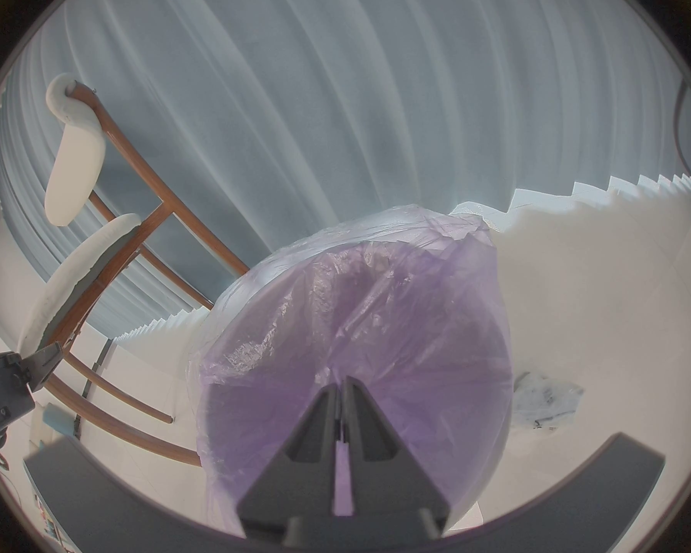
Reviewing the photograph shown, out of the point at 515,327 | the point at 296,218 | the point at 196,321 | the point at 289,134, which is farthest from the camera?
the point at 196,321

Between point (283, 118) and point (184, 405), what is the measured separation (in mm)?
815

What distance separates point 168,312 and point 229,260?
2.921ft

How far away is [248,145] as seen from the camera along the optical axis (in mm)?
381

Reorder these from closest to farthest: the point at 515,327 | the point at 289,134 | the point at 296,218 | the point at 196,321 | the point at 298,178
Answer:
the point at 515,327 < the point at 289,134 < the point at 298,178 < the point at 296,218 < the point at 196,321

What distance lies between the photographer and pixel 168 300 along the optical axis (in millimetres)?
775

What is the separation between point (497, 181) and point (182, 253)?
0.928 m

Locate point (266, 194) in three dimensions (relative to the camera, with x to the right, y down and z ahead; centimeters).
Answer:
(-19.5, -20.2, 45.3)

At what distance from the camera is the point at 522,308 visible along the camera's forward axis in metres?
0.275

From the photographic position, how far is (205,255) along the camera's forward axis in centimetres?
55.3

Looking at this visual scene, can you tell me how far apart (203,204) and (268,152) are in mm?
203

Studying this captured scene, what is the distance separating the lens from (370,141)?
38.9 centimetres

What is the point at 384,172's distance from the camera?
1.428ft

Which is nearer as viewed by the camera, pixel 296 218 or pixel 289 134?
pixel 289 134

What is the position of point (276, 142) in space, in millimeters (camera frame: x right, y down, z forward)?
(-141, -277, 354)

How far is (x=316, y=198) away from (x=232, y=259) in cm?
24.5

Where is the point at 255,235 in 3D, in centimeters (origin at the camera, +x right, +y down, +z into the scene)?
(-23.7, -10.8, 49.5)

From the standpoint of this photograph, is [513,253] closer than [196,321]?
Yes

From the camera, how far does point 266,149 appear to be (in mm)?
406

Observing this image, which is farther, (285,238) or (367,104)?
(285,238)

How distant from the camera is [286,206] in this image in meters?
0.494

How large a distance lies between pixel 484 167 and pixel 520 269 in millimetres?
251

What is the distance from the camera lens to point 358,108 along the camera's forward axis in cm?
33.7
